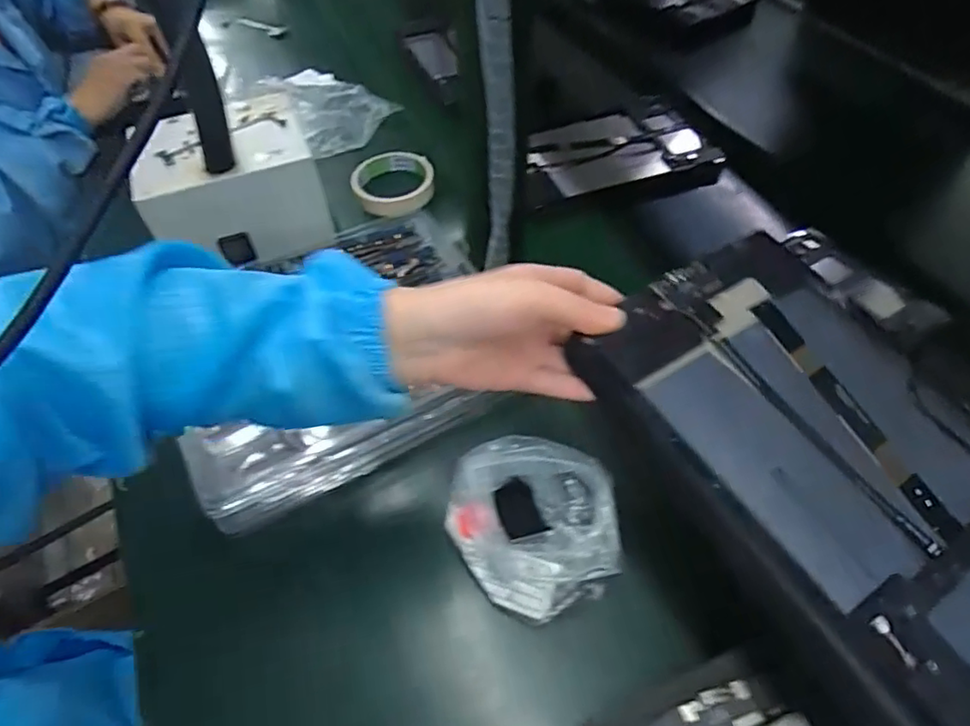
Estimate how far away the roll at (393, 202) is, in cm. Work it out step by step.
Opposite edges: (349, 184), (434, 184)
Real size ≈ 9.6 cm
Apparent size = 434 - 349 = 85 px
Focal length ≈ 600 px
Distance from the camera = focal length × real size / apparent size = 600 × 9.6 / 85 = 67.8 cm
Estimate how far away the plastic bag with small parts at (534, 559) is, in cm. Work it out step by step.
Opposite edges: (535, 436), (535, 625)
Real size ≈ 12.8 cm
Apparent size = 625 - 436 = 189 px
Distance from the camera = focal length × real size / apparent size = 600 × 12.8 / 189 = 40.6 cm
